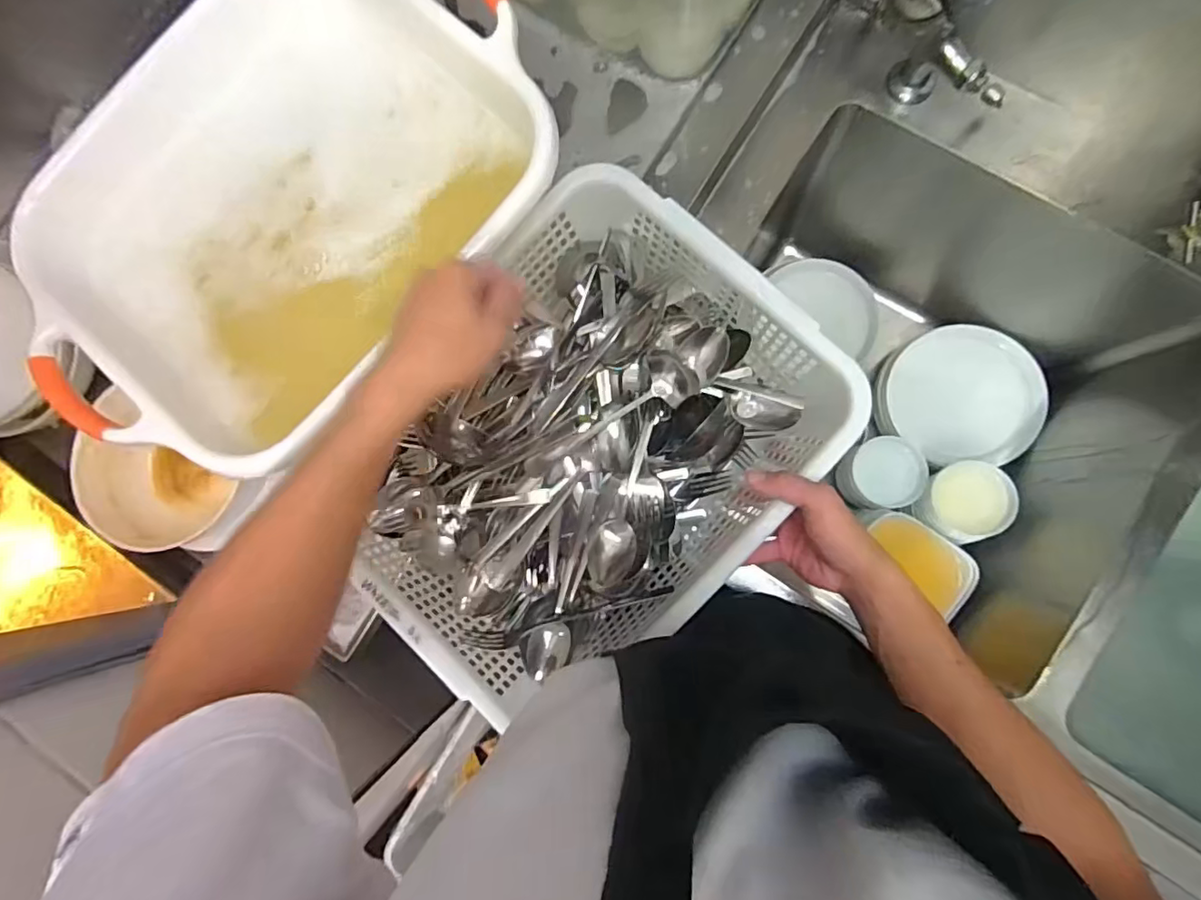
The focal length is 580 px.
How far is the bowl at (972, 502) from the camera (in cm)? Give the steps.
Opposite edges: (913, 508), (1019, 508)
True span ≈ 14.6 cm
Span in the image = 1019 - 913 = 106 px
Distance from the camera = focal length · true span / span in the image = 580 · 14.6 / 106 = 79.9 cm
